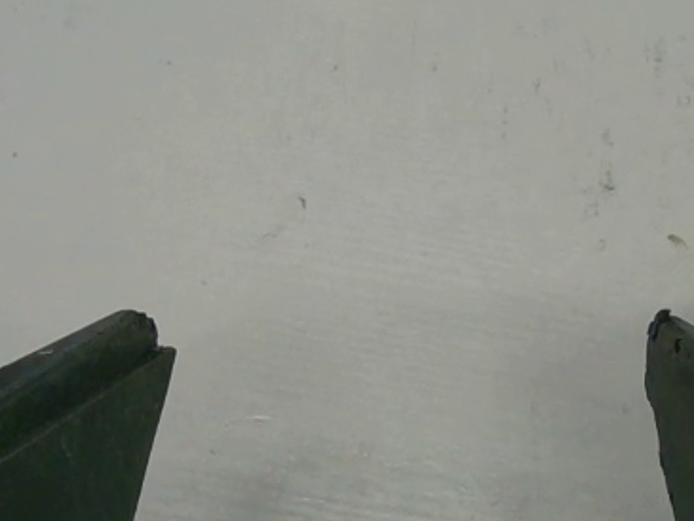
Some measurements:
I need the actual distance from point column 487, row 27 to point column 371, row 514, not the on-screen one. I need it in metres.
0.173 metres.
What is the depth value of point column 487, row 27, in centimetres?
28.9 centimetres.
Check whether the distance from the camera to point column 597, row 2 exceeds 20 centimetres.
Yes.
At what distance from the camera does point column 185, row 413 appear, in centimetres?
22.5 centimetres.
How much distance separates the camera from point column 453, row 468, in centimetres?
21.4 centimetres.
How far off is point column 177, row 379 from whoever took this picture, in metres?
0.230 metres.
